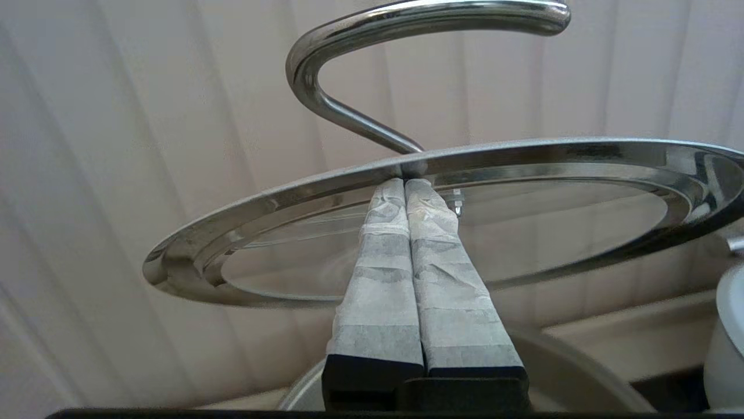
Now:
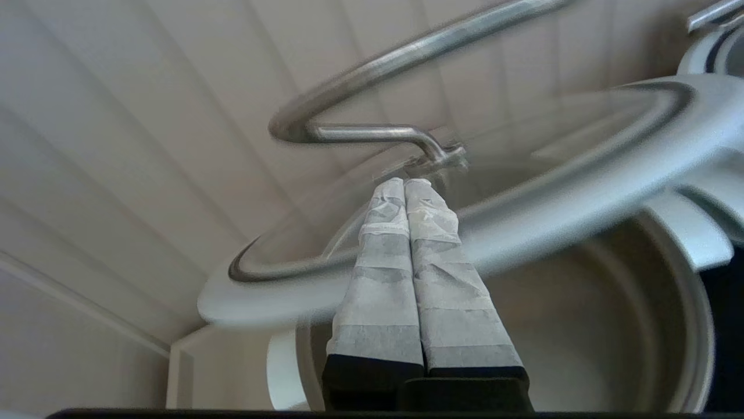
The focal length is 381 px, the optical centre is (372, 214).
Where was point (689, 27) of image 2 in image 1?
[730, 246]
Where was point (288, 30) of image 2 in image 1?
[341, 147]
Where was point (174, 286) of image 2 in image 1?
[140, 357]
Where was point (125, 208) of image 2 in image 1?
[127, 264]
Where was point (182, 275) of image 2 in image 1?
[154, 348]
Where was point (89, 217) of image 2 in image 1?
[89, 262]
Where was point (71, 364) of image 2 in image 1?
out of view
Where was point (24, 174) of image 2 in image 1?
[50, 206]
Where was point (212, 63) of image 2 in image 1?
[263, 156]
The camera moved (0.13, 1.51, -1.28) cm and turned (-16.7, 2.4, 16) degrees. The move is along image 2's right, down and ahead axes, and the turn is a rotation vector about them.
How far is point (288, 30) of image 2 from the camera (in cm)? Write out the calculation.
Match in image 1: (341, 147)
Lens distortion: small
Corrected for the turn = (341, 147) rotated by (16.7, -2.4, -16) degrees = (285, 39)
Disparity in y = 39 - 30 = 9 px, too small to triangulate
Depth ~ 34.9 cm
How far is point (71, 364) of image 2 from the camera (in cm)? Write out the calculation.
Match in image 1: out of view, so can't triangulate
Depth ~ 42.4 cm
